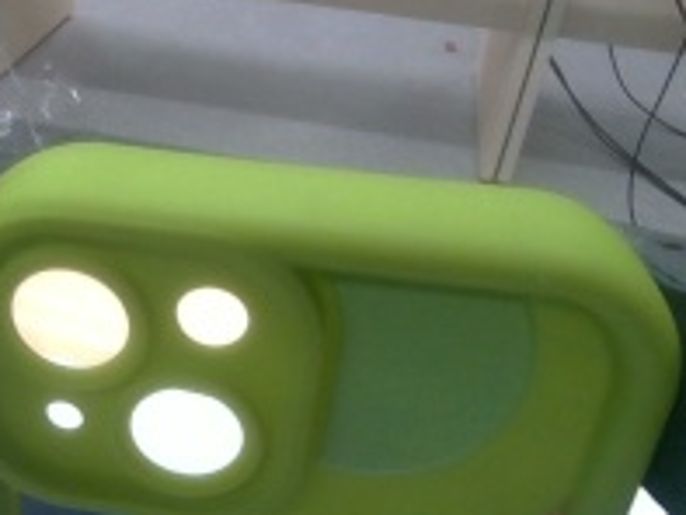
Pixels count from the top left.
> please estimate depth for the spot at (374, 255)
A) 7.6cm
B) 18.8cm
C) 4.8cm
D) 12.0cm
A
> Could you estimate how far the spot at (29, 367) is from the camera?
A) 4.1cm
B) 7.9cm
B
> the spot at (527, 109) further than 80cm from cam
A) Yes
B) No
A
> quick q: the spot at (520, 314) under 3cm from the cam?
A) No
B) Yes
A
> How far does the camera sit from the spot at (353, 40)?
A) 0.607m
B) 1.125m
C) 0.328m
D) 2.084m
D
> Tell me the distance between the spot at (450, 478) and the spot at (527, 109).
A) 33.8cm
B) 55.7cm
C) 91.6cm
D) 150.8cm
D
